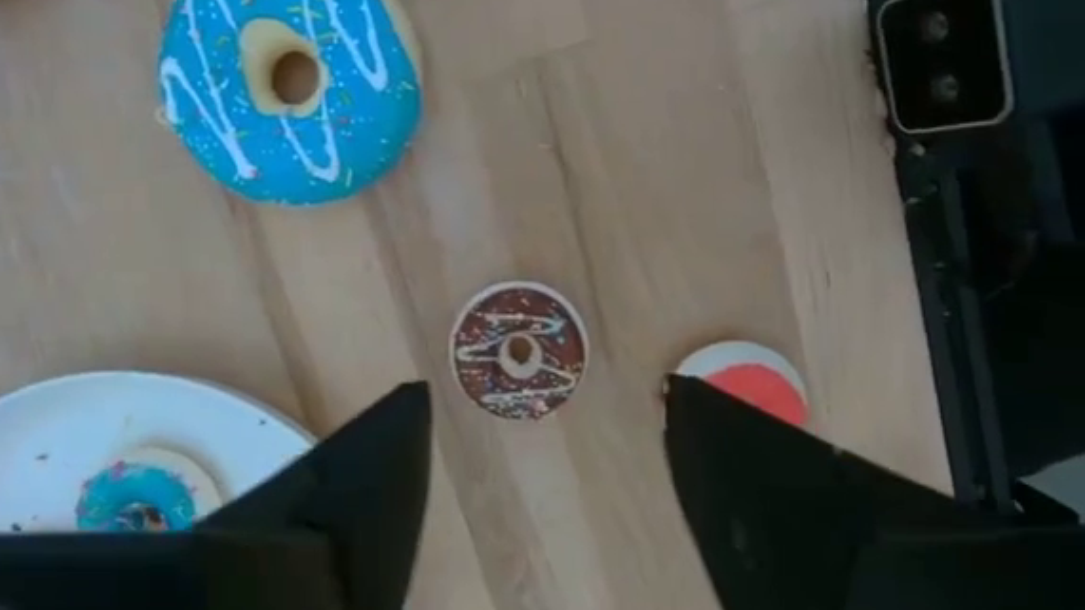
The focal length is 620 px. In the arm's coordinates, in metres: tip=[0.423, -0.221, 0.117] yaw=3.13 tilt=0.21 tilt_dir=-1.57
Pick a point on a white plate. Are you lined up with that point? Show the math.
White plate: pixel (6, 470)
Spot straight below the gripper: (517, 301)
Error right in the picture ≈ -0.199 m
Error up in the picture ≈ -0.070 m
Picture right, in the arm's axes = (cos(yaw), sin(yaw)) = (cos(3.13), sin(3.13)) = (-1.000, 0.012)
Picture up, in the arm's axes = (-sin(yaw), cos(yaw)) = (-0.012, -1.000)
Move = error right * picture right + error up * picture up = -0.199 * (-1.000, 0.012) + (-0.070) * (-0.012, -1.000) = (0.200, 0.068) m
New position = tip + move = (0.423, -0.221) + (0.200, 0.068) = (0.623, -0.153) m
Distance to move = sqrt(0.200^2 + 0.068^2) = 0.211 m
Lined up (within 0.02 m)? 0.211 >= 0.02, so no
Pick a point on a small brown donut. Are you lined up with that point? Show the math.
Small brown donut: pixel (521, 346)
Spot straight below the gripper: (517, 301)
Error right in the picture ≈ 0.001 m
Error up in the picture ≈ -0.016 m
Picture right, in the arm's axes = (cos(yaw), sin(yaw)) = (cos(3.13), sin(3.13)) = (-1.000, 0.012)
Picture up, in the arm's axes = (-sin(yaw), cos(yaw)) = (-0.012, -1.000)
Move = error right * picture right + error up * picture up = 0.001 * (-1.000, 0.012) + (-0.016) * (-0.012, -1.000) = (-0.001, 0.016) m
New position = tip + move = (0.423, -0.221) + (-0.001, 0.016) = (0.422, -0.205) m
Distance to move = sqrt((-0.001)^2 + 0.016^2) = 0.016 m
Lined up (within 0.02 m)? 0.016 < 0.02, so yes
